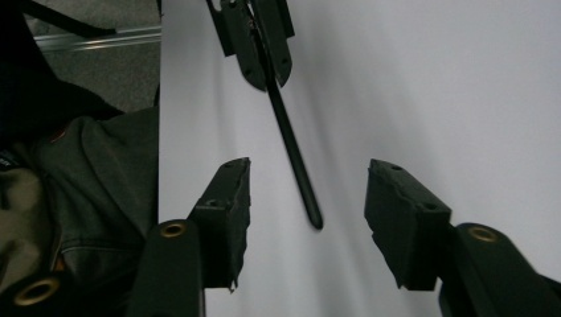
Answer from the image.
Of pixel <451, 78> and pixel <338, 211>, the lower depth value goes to pixel <338, 211>.
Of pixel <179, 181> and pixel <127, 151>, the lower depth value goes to pixel <179, 181>.
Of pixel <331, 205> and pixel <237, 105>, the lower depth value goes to pixel <331, 205>.
